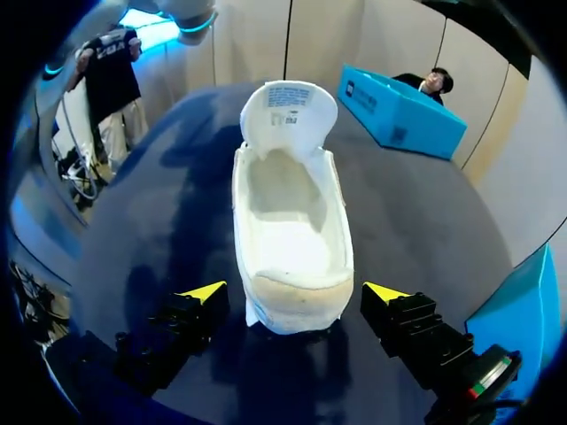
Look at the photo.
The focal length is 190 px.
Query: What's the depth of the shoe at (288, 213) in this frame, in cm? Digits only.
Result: 22.5
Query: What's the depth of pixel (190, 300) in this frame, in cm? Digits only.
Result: 7.1
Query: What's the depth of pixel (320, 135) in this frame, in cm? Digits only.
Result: 15.0
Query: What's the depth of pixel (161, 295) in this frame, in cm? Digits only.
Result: 16.3
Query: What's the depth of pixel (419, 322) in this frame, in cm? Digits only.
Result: 5.7
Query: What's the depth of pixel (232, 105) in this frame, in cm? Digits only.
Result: 47.8
